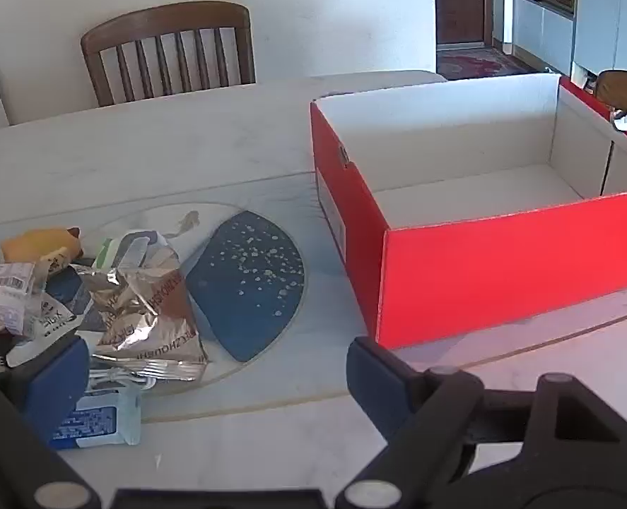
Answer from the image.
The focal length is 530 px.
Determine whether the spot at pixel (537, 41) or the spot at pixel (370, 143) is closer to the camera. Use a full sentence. For the spot at pixel (537, 41) versus the spot at pixel (370, 143), closer to the camera is the spot at pixel (370, 143).
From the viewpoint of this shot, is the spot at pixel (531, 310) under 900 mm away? yes
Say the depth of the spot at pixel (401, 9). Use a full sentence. The spot at pixel (401, 9) sits 1385 mm from the camera.
